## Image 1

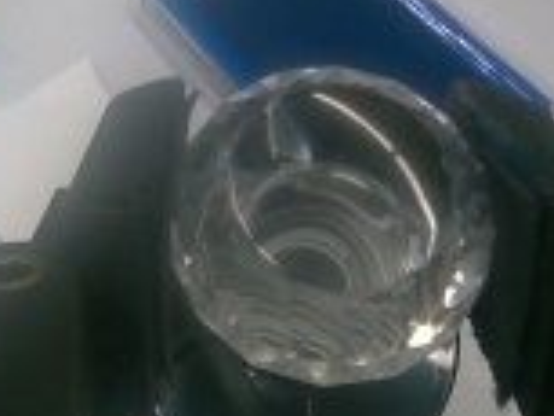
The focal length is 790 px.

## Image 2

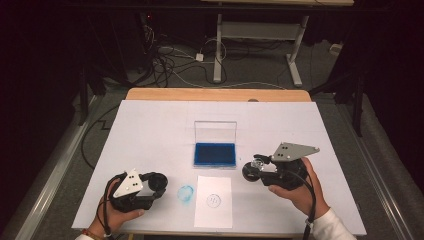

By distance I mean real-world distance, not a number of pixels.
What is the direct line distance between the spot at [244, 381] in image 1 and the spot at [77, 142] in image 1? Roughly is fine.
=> 0.19m
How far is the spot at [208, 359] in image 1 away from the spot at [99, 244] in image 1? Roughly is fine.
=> 0.03m
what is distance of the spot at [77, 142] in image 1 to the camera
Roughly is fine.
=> 0.27m
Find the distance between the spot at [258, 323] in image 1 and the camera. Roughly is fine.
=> 0.09m
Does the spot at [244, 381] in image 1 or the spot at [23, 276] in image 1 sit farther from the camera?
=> the spot at [244, 381] in image 1
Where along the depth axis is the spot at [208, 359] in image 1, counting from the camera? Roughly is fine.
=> 0.10m
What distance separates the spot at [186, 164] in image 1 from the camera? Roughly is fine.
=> 0.09m
